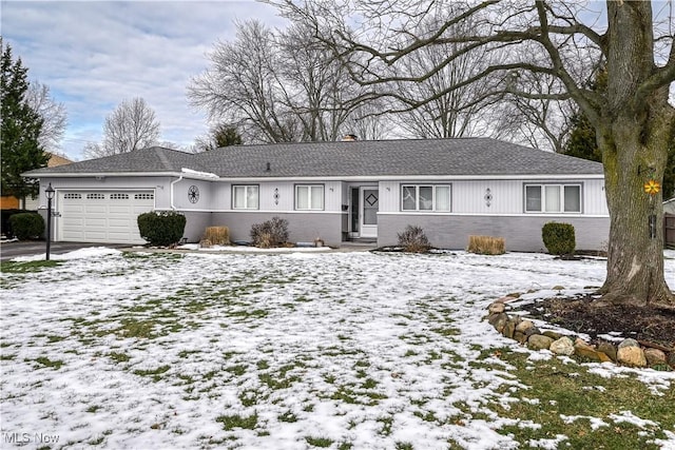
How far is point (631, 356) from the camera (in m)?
4.39
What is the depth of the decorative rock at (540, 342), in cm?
493.4
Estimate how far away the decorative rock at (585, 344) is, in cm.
469.9
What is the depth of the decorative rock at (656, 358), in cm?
435.4
